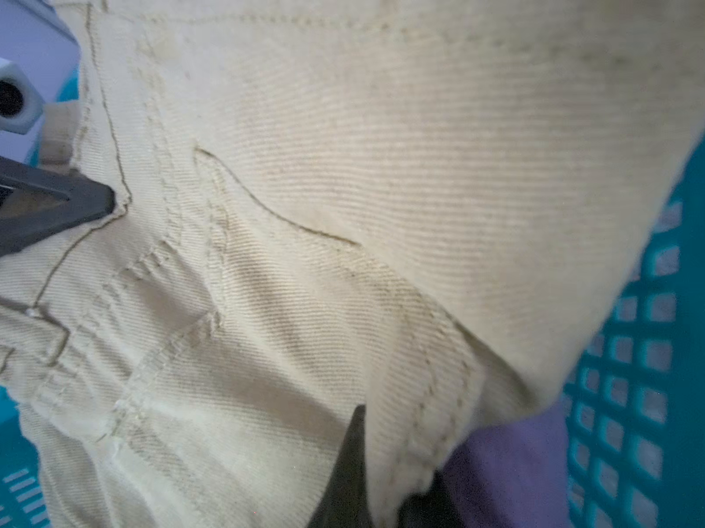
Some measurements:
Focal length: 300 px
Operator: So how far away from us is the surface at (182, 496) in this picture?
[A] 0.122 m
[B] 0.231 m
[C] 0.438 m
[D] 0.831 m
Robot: [A] 0.122 m
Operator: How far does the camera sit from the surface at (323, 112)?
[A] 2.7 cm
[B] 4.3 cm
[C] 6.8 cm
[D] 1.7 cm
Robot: [C] 6.8 cm
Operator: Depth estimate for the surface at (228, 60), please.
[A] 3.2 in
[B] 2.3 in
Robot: [A] 3.2 in
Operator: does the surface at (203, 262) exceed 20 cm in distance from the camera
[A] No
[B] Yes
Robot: [A] No
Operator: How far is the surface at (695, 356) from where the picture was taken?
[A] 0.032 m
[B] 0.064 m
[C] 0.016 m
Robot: [B] 0.064 m
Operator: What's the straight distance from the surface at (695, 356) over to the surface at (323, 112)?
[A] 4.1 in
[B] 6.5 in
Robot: [A] 4.1 in
